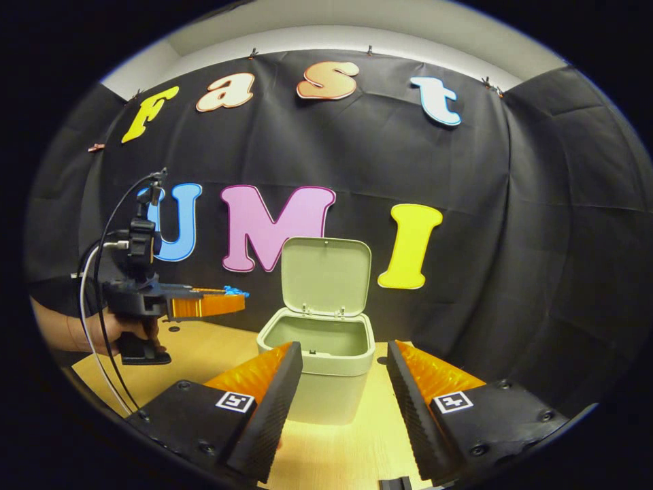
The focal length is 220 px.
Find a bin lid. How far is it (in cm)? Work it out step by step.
Pixel: (325, 263)
Opposite edges: (281, 274), (368, 279)
Size in the image = √((368 − 281)² + (279 − 274)²) = 87 px
Real size ≈ 19.4 cm
Depth = focal length × real size ÷ size in the image = 220 × 19.4 ÷ 87 = 49.1 cm
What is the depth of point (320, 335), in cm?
52.2
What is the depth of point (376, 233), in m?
0.613
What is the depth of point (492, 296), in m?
0.611
